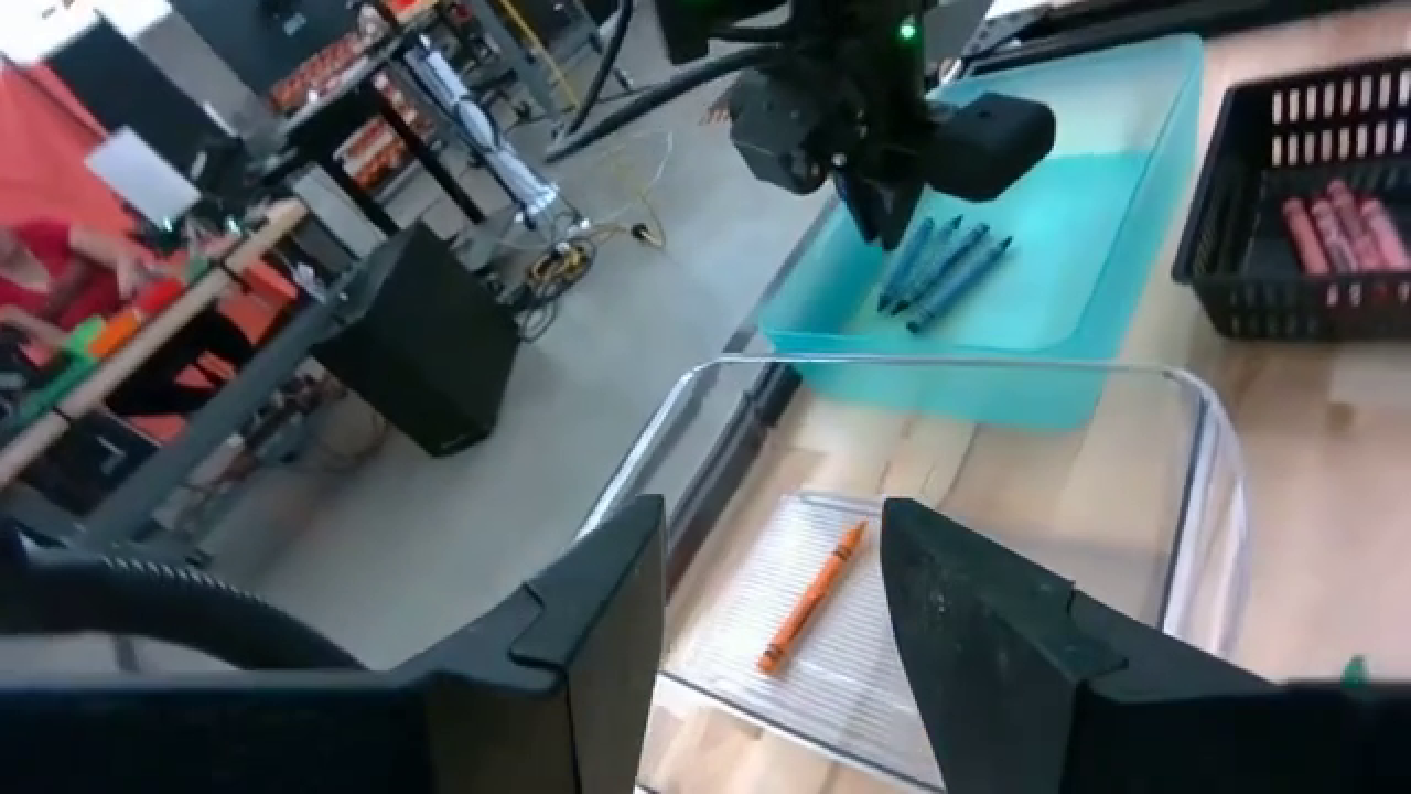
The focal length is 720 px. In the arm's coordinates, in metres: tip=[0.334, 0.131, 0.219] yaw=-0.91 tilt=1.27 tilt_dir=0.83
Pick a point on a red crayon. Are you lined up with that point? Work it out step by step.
Red crayon: pixel (1374, 212)
Where the gripper would land if lowered vertically: below the picture
Error right in the picture ≈ 0.242 m
Error up in the picture ≈ 0.250 m
Picture right, in the arm's axes = (cos(yaw), sin(yaw)) = (cos(-0.91), sin(-0.91)) = (0.614, -0.790)
Picture up, in the arm's axes = (-sin(yaw), cos(yaw)) = (0.790, 0.614)
Move = error right × picture right + error up × picture up = 0.242 × (0.614, -0.790) + 0.250 × (0.790, 0.614) = (0.346, -0.038) m
Target = tip + move = (0.334, 0.131) + (0.346, -0.038) = (0.680, 0.093) m
Length of the move = √(0.346² + (-0.038)²) = 0.348 m
Lined up (within 0.02 m)? 0.348 ≥ 0.02, so no
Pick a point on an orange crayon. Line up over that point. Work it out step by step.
Orange crayon: pixel (830, 574)
Where the gripper would land if lowered vertically: below the picture
Error right in the picture ≈ -0.058 m
Error up in the picture ≈ 0.155 m
Picture right, in the arm's axes = (cos(yaw), sin(yaw)) = (cos(-0.91), sin(-0.91)) = (0.614, -0.790)
Picture up, in the arm's axes = (-sin(yaw), cos(yaw)) = (0.790, 0.614)
Move = error right × picture right + error up × picture up = -0.058 × (0.614, -0.790) + 0.155 × (0.790, 0.614) = (0.087, 0.141) m
Target = tip + move = (0.334, 0.131) + (0.087, 0.141) = (0.421, 0.272) m
Length of the move = √(0.087² + 0.141²) = 0.166 m
Lined up before moving (within 0.02 m)? 0.166 ≥ 0.02, so no
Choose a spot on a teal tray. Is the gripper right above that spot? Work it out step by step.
Teal tray: pixel (1085, 210)
Where the gripper would land if lowered vertically: below the picture
Error right in the picture ≈ 0.149 m
Error up in the picture ≈ 0.355 m
Picture right, in the arm's axes = (cos(yaw), sin(yaw)) = (cos(-0.91), sin(-0.91)) = (0.614, -0.790)
Picture up, in the arm's axes = (-sin(yaw), cos(yaw)) = (0.790, 0.614)
Move = error right × picture right + error up × picture up = 0.149 × (0.614, -0.790) + 0.355 × (0.790, 0.614) = (0.372, 0.100) m
Target = tip + move = (0.334, 0.131) + (0.372, 0.100) = (0.706, 0.231) m
Length of the move = √(0.372² + 0.100²) = 0.385 m
Lined up (within 0.02 m)? 0.385 ≥ 0.02, so no
